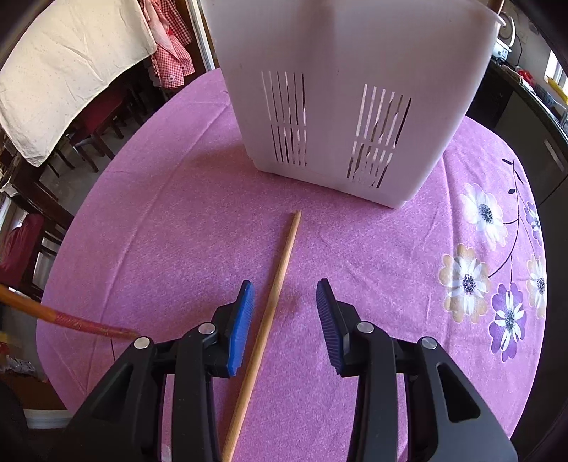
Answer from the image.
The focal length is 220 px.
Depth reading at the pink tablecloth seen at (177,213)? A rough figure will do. ~7 inches
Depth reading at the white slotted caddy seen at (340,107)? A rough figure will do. ~4 inches
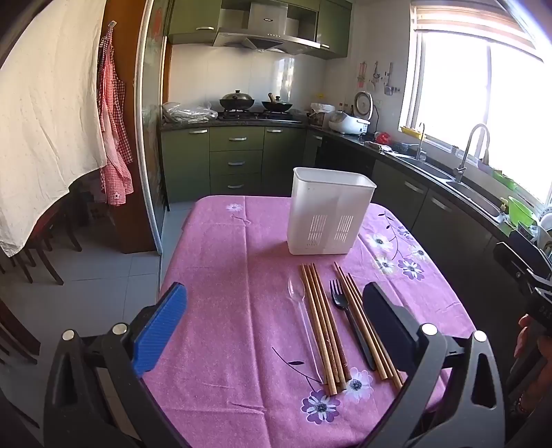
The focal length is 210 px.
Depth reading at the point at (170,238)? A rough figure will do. ~59 inches
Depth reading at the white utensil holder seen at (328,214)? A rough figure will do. ~14 inches
